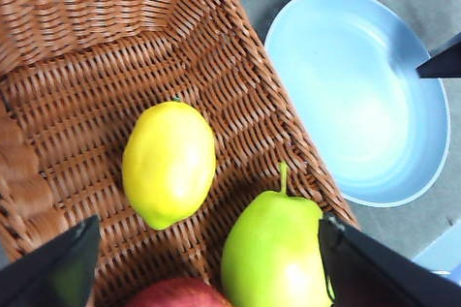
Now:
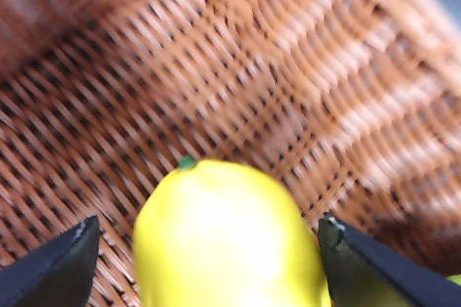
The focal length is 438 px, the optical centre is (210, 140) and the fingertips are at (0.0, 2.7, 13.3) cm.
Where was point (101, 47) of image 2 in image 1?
[116, 55]
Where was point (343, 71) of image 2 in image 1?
[235, 96]
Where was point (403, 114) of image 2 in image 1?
[258, 121]
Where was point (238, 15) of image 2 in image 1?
[189, 60]
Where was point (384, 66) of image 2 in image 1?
[253, 96]
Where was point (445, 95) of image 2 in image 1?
[276, 111]
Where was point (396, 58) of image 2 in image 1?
[259, 92]
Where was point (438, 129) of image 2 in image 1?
[272, 130]
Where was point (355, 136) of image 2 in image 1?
[235, 132]
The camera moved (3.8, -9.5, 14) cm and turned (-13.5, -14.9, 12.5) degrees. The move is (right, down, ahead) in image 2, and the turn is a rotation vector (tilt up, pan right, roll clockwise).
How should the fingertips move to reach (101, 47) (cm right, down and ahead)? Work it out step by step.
Match in image 1: (116, 55)
Lens distortion: small
With the camera's turn undone = (116, 55) rotated by (13.5, 14.9, -12.5) degrees = (200, -43)
Parallax in x = 200 - 101 = 99 px
Pixels from centre = 200 - 210 = -10 px
Depth = (focal length · move right - pixels from centre · move ahead) / parallax = (438 · 3.8 - (-10) · 14) / 99 = (1664.4 - (-140)) / 99 = 1804.4 / 99 = 18.2 cm
Right of the camera = (x - centre x) · depth / focal length = (101 - 210) · 18.2 / 438 = -4.5 cm
Down from the camera = (y - centre y) · depth / focal length = (47 - 140) · 18.2 / 438 = -3.9 cm
Offset = (right, down, depth) - fingertips = (-4.5, -3.9, 18.2) - (0.0, 2.7, 13.3) = (-4.5, -6.6, 4.9) cm
Between the fingers? no
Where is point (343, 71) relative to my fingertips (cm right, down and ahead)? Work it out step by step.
Match in image 1: (235, 96)
Lens distortion: small
With the camera's turn undone = (235, 96) rotated by (13.5, 14.9, -12.5) degrees = (335, -36)
Parallax in y = -36 - 71 = -107 px
Pixels from centre = -36 - 140 = -176 px
Depth = (focal length · move down - pixels from centre · move ahead) / parallax = (438 · (-9.5) - (-176) · 14) / (-107) = (-4161 - (-2464)) / (-107) = -1697 / (-107) = 15.9 cm
Right of the camera = (x - centre x) · depth / focal length = (343 - 210) · 15.9 / 438 = 4.8 cm
Down from the camera = (y - centre y) · depth / focal length = (71 - 140) · 15.9 / 438 = -2.5 cm
Offset = (right, down, depth) - fingertips = (4.8, -2.5, 15.9) - (0.0, 2.7, 13.3) = (4.8, -5.2, 2.6) cm
Between the fingers? no
